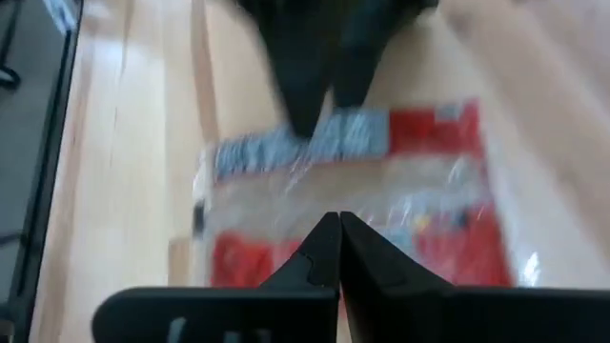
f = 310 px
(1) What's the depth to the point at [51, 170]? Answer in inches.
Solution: 9.8 in
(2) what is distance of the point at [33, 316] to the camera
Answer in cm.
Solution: 20.1 cm
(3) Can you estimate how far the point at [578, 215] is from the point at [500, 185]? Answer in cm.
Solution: 3.7 cm
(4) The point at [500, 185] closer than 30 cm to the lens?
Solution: Yes
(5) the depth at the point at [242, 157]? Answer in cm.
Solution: 21.5 cm
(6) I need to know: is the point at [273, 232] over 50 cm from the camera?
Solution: No
